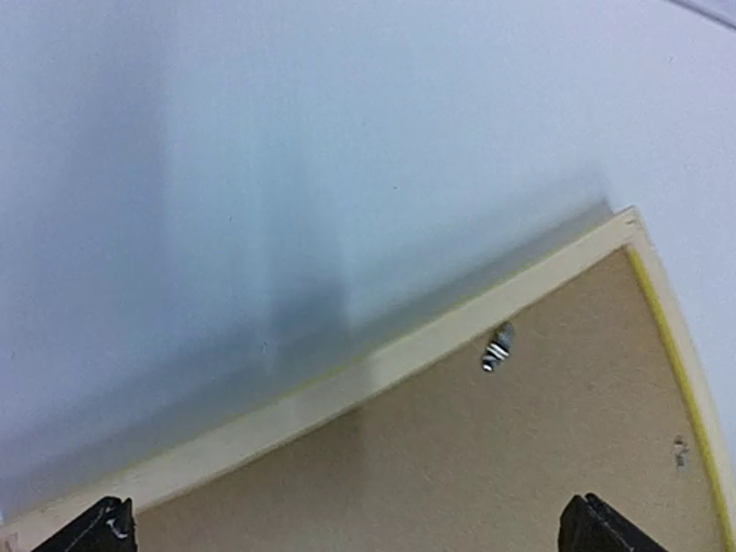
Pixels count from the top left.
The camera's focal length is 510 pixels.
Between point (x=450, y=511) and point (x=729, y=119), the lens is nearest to point (x=450, y=511).
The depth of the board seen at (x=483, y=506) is 0.21 metres.
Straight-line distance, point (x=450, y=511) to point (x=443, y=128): 0.18 metres.
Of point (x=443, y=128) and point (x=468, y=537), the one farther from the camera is point (x=443, y=128).
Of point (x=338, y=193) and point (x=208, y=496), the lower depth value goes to point (x=208, y=496).
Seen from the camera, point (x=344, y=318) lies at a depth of 0.21 metres.
